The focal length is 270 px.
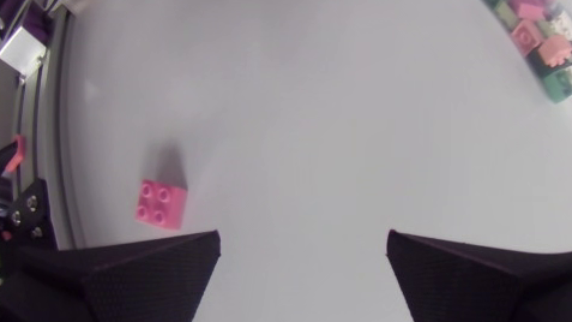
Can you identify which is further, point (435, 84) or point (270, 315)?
point (435, 84)

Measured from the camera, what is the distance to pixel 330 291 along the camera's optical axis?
0.174 m

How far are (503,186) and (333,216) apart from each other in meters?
0.151

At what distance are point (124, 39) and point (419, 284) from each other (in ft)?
1.105

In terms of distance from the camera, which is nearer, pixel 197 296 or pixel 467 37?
pixel 197 296

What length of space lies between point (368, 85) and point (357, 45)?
4.2cm

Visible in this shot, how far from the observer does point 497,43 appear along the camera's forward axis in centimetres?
20.9

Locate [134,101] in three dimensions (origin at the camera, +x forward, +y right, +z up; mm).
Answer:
(224, -142, 56)

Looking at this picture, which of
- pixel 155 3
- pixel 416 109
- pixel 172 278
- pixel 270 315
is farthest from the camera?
pixel 155 3

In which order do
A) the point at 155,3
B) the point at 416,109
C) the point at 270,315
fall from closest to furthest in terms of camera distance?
the point at 270,315 → the point at 416,109 → the point at 155,3

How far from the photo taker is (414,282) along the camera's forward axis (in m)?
0.075

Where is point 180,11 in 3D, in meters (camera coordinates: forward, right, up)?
(0.247, -0.116, 0.160)

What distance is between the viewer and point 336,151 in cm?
19.6

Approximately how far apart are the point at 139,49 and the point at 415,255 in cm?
29.4

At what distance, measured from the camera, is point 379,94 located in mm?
204

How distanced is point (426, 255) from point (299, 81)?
173 millimetres

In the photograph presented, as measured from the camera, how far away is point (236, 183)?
0.648ft

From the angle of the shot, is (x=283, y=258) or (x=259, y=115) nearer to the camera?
(x=283, y=258)

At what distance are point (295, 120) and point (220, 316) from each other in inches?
6.24

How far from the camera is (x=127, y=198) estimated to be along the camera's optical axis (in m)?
0.203

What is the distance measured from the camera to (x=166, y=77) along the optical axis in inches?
8.91

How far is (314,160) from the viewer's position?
196mm

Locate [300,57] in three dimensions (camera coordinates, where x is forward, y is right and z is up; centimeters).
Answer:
(21.8, 1.1, 8.7)
